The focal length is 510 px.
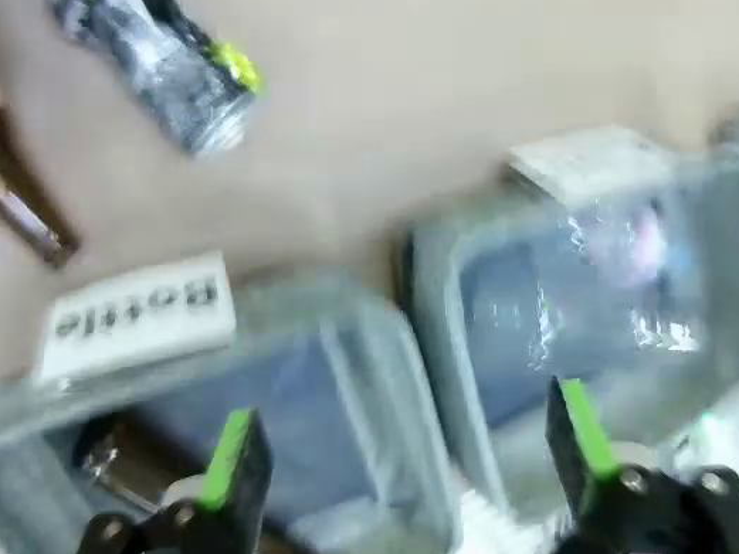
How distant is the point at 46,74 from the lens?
0.785 feet

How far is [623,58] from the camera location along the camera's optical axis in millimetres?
369

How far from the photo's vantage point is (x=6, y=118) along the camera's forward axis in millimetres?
236

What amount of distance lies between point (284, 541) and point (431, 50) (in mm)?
358

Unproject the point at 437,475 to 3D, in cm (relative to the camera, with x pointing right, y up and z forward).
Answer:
(4.3, -12.8, 31.2)

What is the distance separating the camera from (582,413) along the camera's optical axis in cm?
11.5

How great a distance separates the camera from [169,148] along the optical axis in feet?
0.909

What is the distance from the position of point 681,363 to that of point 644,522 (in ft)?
1.412

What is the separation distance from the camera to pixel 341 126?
30.9cm

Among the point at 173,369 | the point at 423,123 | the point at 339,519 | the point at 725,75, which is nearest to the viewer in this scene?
the point at 173,369

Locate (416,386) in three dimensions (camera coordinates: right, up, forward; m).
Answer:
(0.026, -0.062, 0.286)

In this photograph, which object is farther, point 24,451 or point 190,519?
point 24,451

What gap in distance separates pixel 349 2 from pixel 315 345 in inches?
8.72

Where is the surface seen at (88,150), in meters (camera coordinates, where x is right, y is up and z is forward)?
(-0.162, 0.072, 0.260)

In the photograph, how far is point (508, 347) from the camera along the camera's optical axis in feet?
1.269

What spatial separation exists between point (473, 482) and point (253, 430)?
0.232 metres

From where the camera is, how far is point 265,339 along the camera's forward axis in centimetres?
24.7

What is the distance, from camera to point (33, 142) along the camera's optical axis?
24.7 centimetres

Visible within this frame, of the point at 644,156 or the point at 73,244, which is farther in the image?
the point at 644,156

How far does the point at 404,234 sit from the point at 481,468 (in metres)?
0.160

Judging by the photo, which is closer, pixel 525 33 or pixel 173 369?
pixel 173 369

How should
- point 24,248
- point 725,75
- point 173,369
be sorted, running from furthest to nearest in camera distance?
point 725,75, point 24,248, point 173,369
